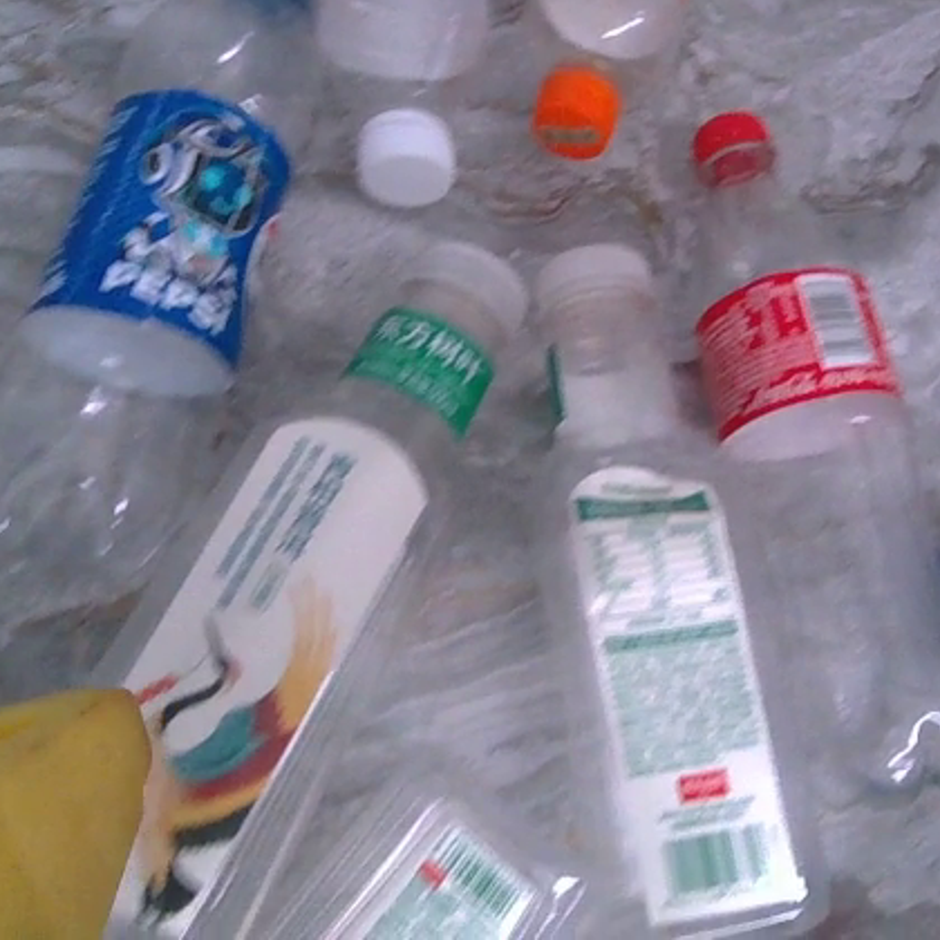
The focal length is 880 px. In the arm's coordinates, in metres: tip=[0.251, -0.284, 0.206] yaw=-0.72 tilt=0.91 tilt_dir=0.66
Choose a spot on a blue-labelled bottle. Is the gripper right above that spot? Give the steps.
Blue-labelled bottle: at (86, 448)
Spot straight below the gripper: (448, 778)
Error right in the picture ≈ -0.098 m
Error up in the picture ≈ 0.077 m
Picture right, in the arm's axes = (cos(yaw), sin(yaw)) = (cos(-0.72), sin(-0.72)) = (0.752, -0.659)
Picture up, in the arm's axes = (-sin(yaw), cos(yaw)) = (0.659, 0.752)
Move = error right × picture right + error up × picture up = -0.098 × (0.752, -0.659) + 0.077 × (0.659, 0.752) = (-0.023, 0.122) m
Goal = tip + move = (0.251, -0.284) + (-0.023, 0.122) = (0.228, -0.162) m
Distance to move = √((-0.023)² + 0.122²) = 0.124 m
Lined up (within 0.02 m)? 0.124 ≥ 0.02, so no
